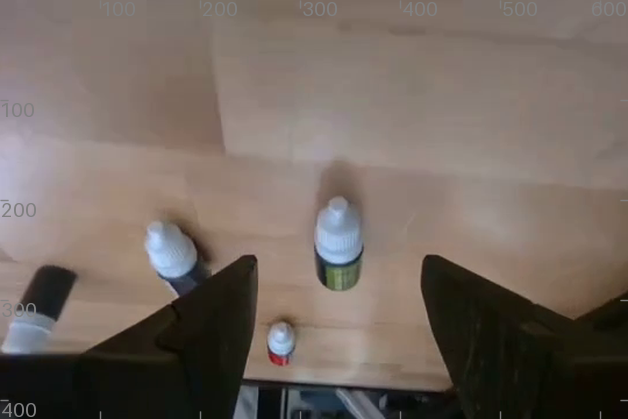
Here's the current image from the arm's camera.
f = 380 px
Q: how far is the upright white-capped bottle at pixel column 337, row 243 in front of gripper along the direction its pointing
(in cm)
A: 2.0 cm
